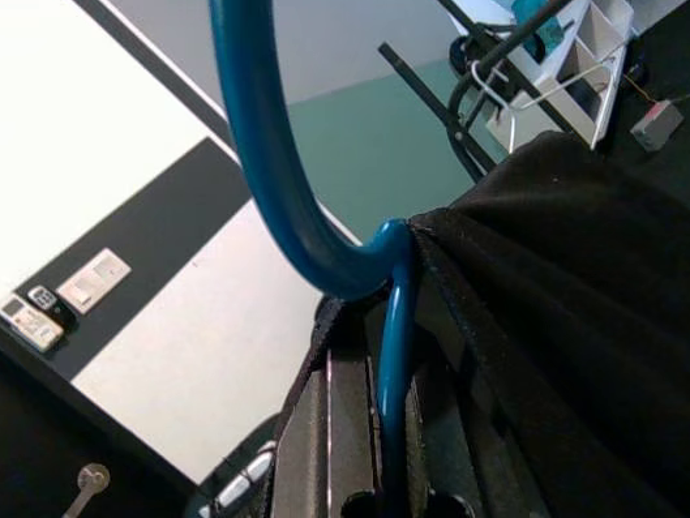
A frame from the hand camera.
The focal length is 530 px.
Input: Does the point at <678, 444> appear deeper in the image than the point at <56, 313>? Yes or no?
Output: no
Input: Is the separation between the point at <616, 386> and the camera under 210 mm? Yes or no?
Output: yes
Input: Depth ordering question: the point at <621, 196> in front of the point at <372, 356> relative to the camera? Yes or no?
Output: no
Input: please estimate depth for the point at <608, 202>
Answer in millimeters. Roughly is fine.
Output: 136
Input: From where this photo was taken, how far away is the point at <483, 345> (millimeters)? Roughly is fine.
Output: 75
Input: how far is the point at <372, 356> from the point at <621, 196> in real life
Answer in millimeters. Roughly is fine.
Output: 93
Input: What is the direct line distance between the point at <608, 202> and the point at <678, 444> (millimeters)? Roughly is fine.
Output: 63
Input: What's the 3D distance the point at <483, 345> to the point at <616, 386> (millimeters)? Roughly is fine.
Output: 43
